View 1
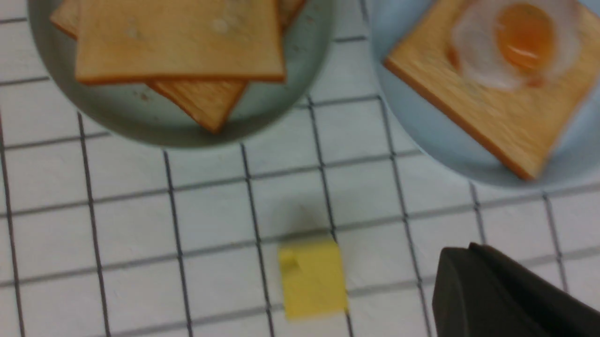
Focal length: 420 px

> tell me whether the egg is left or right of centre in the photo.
right
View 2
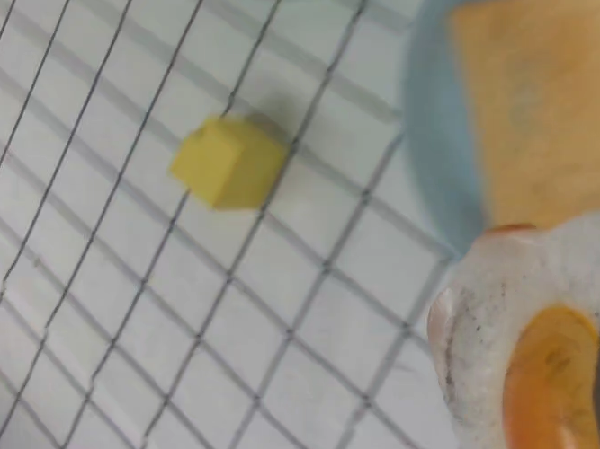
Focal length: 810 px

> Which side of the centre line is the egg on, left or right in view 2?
right
